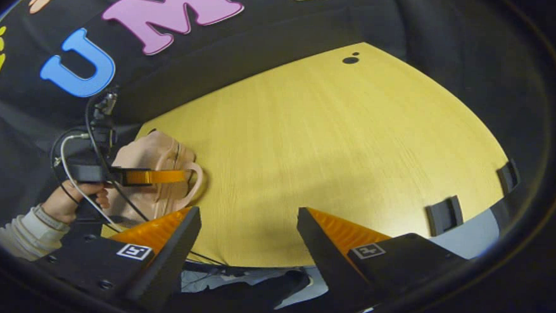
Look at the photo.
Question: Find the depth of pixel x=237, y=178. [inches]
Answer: 16.6 inches

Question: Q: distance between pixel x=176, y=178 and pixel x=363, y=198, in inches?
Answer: 14.2 inches

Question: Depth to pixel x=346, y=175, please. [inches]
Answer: 13.4 inches

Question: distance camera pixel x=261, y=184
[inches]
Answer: 15.4 inches

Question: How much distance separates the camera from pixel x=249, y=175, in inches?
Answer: 16.4 inches

